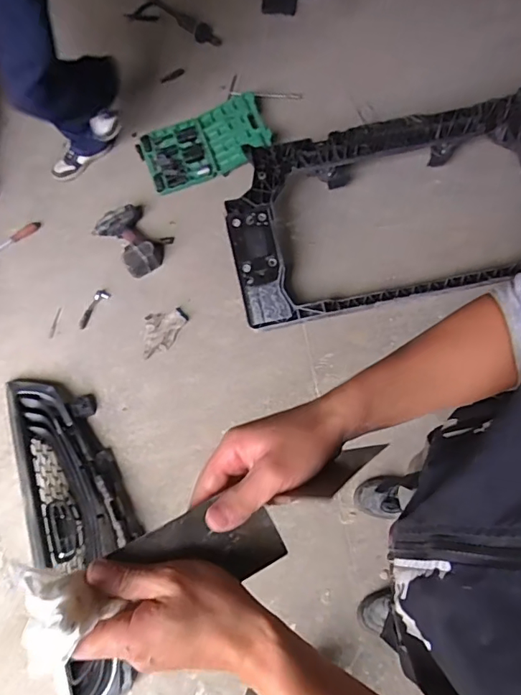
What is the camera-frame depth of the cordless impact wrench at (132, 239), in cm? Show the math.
Opposite edges: (107, 212), (159, 267)
Physical span across the line of sight ≈ 27.9 cm
Span in the image = √((159 - 107)² + (267 - 212)²) = 76 px
Focal length ≈ 480 px
Distance = focal length × physical span / span in the image = 480 × 27.9 / 76 = 176.2 cm
